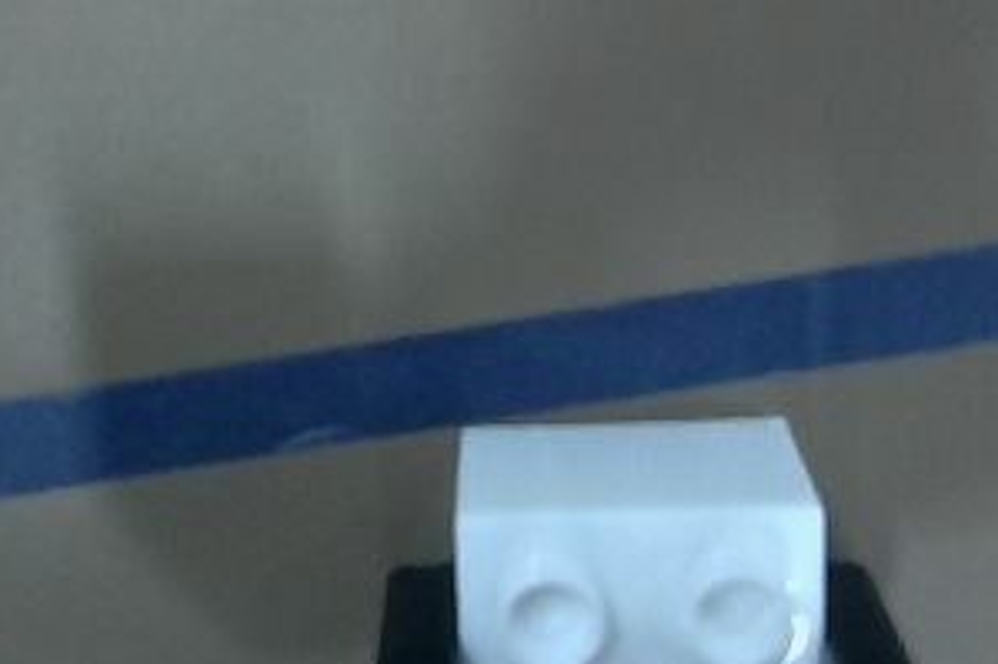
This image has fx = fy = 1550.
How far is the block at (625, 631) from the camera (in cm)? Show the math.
True span ≈ 3.2 cm
Endpoints: (463, 634), (823, 629)
Apparent span = sqrt((823 - 463)^2 + (634 - 629)^2) = 360 px
Depth = focal length * true span / apparent span = 1550 * 3.2 / 360 = 13.8 cm
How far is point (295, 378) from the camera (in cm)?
15.3
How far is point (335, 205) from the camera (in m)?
0.151
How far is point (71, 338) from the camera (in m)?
0.153
